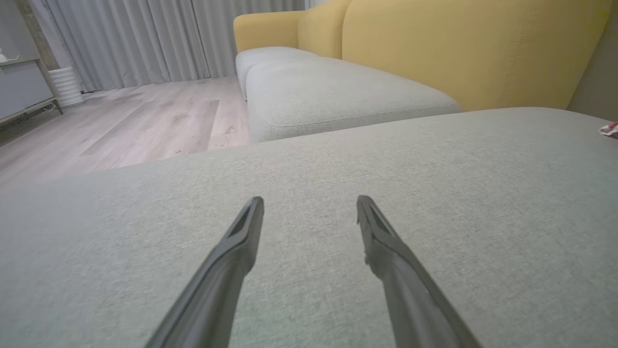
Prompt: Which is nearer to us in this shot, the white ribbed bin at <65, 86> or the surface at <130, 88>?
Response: The white ribbed bin at <65, 86>, I think.

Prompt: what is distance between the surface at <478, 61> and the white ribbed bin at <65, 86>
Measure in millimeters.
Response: My estimate is 3286 mm.

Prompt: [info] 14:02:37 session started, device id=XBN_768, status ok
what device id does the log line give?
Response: XBN_768

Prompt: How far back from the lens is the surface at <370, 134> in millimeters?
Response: It's about 345 mm away.

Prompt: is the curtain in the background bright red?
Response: no, the curtain is grey.

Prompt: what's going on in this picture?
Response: two dark gripper fingers reach out over a pale grey-green cushioned surface, with a yellow sofa back, light wood floor and grey curtains behind.

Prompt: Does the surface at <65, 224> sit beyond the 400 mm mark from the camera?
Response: no

